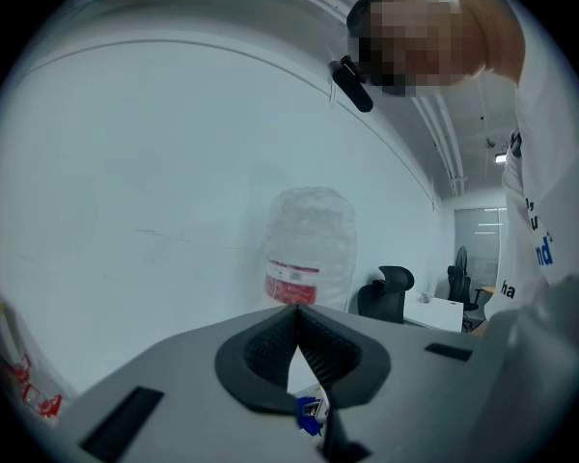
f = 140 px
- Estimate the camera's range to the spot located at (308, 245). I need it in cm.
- 31.2 centimeters.
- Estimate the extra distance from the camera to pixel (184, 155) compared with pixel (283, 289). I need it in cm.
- 6.3 centimeters.
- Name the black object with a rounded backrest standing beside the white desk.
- It is an office chair.
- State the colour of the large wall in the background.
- White, with a pale bluish tint.
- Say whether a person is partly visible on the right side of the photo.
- Yes, there is.
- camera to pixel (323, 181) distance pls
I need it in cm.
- 63.8 centimeters.
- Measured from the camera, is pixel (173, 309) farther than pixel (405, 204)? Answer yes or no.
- No.
